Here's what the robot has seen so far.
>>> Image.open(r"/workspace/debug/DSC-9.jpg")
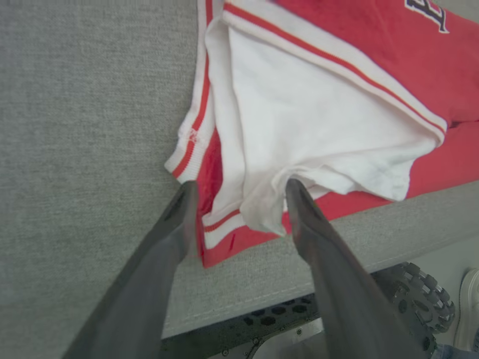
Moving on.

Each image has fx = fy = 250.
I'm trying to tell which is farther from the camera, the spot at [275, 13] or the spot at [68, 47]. The spot at [275, 13] sits farther back.
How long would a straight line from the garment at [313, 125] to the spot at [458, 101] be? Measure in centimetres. About 14.9 centimeters.
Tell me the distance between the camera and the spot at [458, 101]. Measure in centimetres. It's roughly 19.4 centimeters from the lens.
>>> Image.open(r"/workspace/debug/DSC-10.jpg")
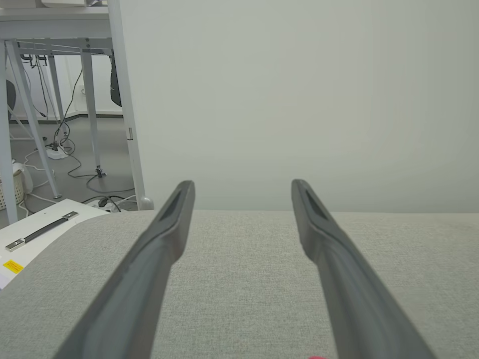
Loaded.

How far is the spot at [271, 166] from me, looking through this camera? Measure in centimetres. The spot at [271, 166] sits about 57.6 centimeters away.
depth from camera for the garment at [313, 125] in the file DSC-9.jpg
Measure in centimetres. Looks like 14.1 centimeters.
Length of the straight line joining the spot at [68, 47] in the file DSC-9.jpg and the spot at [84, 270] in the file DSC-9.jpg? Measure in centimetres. Straight line: 9.6 centimeters.
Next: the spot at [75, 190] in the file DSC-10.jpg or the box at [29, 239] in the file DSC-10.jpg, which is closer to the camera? The closer one is the box at [29, 239] in the file DSC-10.jpg.
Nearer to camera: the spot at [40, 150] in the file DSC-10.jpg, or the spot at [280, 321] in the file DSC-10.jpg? The spot at [280, 321] in the file DSC-10.jpg is nearer.
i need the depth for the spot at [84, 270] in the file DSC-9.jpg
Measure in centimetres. Approximately 10.5 centimeters.
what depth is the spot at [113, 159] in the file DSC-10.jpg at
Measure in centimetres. That's 156.1 centimeters.
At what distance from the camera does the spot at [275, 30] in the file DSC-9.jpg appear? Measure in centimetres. 12.7 centimeters from the camera.
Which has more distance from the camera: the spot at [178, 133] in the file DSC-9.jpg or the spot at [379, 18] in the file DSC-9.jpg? The spot at [379, 18] in the file DSC-9.jpg, it's more distant.
